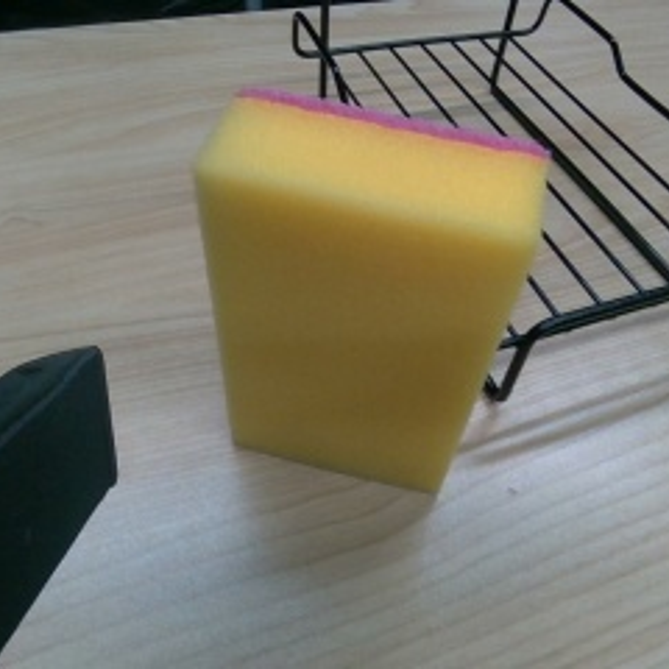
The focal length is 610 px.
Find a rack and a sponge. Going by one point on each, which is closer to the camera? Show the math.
Rack: pixel (656, 243), depth ≈ 27.9 cm
Sponge: pixel (369, 207), depth ≈ 11.6 cm
Compare the depths: 11.6 < 27.9
Closer: sponge
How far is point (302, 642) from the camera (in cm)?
16.5
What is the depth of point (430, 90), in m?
0.349
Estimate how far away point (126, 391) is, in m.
0.210
